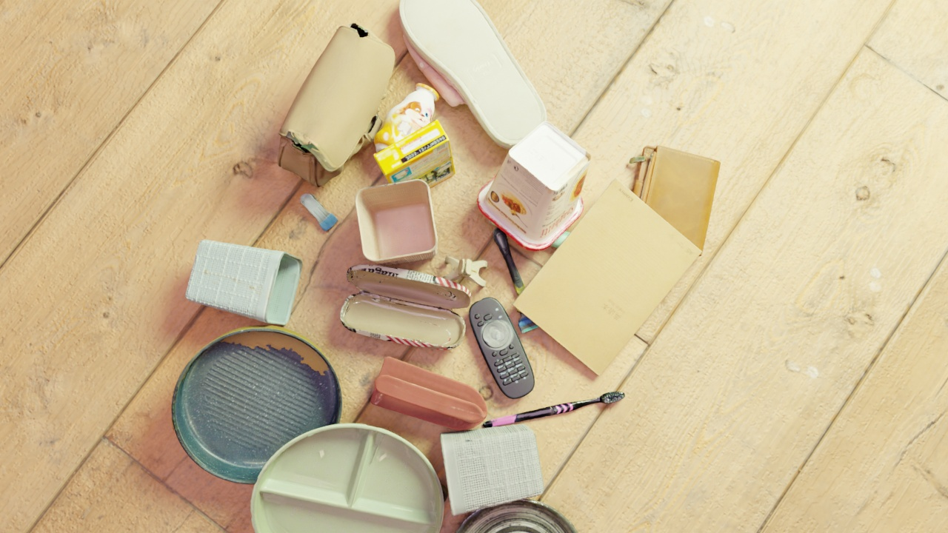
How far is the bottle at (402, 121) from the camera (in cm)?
89.5
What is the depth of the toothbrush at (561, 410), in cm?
87.9
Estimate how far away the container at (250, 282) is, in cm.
86.3
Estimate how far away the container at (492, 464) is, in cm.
83.8
